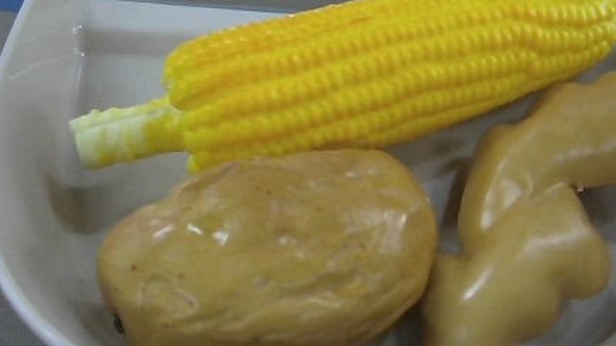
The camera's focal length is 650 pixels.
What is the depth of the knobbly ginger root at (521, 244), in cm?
18.2
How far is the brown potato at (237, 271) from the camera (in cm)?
16.1
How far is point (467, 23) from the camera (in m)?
0.200
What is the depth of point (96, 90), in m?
0.248
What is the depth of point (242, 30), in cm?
19.7
